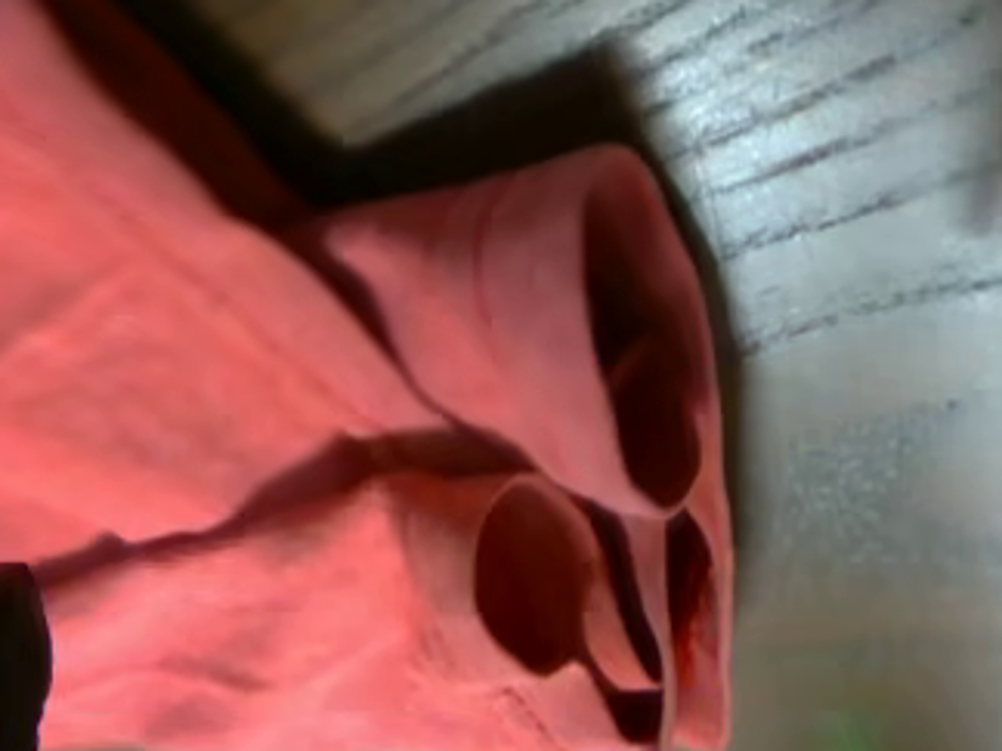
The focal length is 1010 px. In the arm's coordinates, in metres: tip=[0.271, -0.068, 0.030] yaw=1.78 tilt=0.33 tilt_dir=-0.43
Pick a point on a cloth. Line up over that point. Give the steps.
Cloth: at (326, 434)
Spot straight below the gripper: (576, 444)
Gap right in the picture ≈ -0.035 m
Gap up in the picture ≈ -0.016 m
Picture right, in the arm's axes = (cos(yaw), sin(yaw)) = (cos(1.78), sin(1.78)) = (-0.208, 0.978)
Picture up, in the arm's axes = (-sin(yaw), cos(yaw)) = (-0.978, -0.208)
Move = gap right × picture right + gap up × picture up = -0.035 × (-0.208, 0.978) + (-0.016) × (-0.978, -0.208) = (0.023, -0.031) m
New position = tip + move = (0.271, -0.068) + (0.023, -0.031) = (0.294, -0.099) m
Length of the move = √(0.023² + (-0.031)²) = 0.039 m
Already lined up (within 0.02 m)? 0.039 ≥ 0.02, so no
